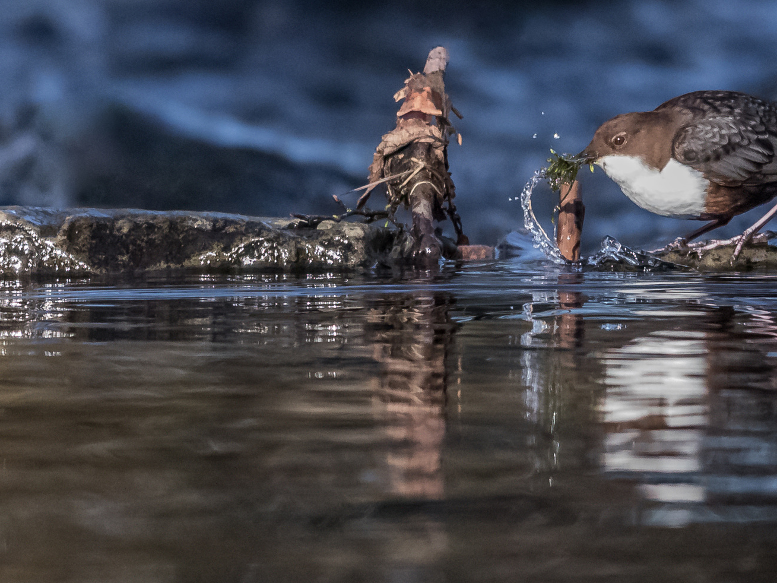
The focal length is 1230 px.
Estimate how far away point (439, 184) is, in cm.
75.8
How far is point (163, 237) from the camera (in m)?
0.69
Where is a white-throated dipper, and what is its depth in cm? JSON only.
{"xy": [716, 158], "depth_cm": 63.1}
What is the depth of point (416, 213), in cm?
75.0
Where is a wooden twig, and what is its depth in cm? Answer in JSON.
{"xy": [421, 159], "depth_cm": 75.0}
